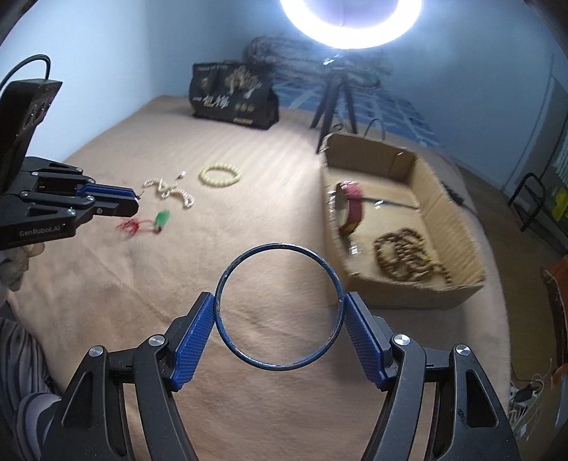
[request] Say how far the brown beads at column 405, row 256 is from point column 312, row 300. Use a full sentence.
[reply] The direct distance between the brown beads at column 405, row 256 and point column 312, row 300 works out to 0.112 meters.
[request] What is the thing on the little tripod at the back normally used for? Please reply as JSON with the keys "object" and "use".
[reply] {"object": "ring light", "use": "giving bright, even lighting for photos or video"}
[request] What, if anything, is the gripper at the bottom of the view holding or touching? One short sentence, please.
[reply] It is holding a thin dark blue ring, like a bangle, between its two blue-padded fingers.
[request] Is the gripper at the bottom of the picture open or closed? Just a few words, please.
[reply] Open, with fingers apart.
